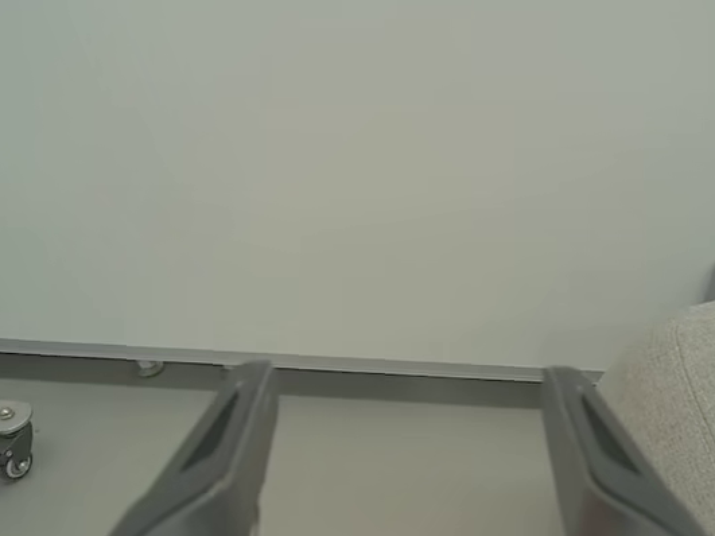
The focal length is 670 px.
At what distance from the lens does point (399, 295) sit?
71.2 centimetres

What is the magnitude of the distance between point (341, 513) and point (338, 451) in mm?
88

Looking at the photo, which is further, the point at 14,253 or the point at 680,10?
the point at 14,253

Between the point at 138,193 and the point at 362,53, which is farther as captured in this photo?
the point at 138,193

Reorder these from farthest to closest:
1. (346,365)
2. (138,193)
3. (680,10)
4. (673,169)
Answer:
(346,365)
(138,193)
(673,169)
(680,10)

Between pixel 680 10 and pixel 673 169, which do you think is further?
pixel 673 169

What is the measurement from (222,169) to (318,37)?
0.159m

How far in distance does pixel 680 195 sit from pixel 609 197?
6.6 centimetres

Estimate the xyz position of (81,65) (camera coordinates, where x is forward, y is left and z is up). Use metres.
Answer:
(0.630, 0.252, 0.184)

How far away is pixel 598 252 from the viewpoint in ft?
2.165

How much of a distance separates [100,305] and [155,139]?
0.731 feet

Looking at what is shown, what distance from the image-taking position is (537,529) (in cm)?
63.0

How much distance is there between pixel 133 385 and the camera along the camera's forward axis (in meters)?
0.854

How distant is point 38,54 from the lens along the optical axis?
2.066 ft

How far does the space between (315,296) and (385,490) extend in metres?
0.222

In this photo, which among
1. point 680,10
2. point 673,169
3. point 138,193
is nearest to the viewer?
point 680,10

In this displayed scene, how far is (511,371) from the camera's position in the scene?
74.4 cm

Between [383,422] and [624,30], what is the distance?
18.93 inches

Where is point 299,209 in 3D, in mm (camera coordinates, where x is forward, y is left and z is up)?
(678, 58, 57)

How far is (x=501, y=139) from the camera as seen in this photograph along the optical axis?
61.8 centimetres

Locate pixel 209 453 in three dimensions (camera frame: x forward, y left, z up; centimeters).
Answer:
(8.9, 2.0, -2.5)

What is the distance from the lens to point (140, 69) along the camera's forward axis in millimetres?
626

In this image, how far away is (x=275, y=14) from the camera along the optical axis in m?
0.590
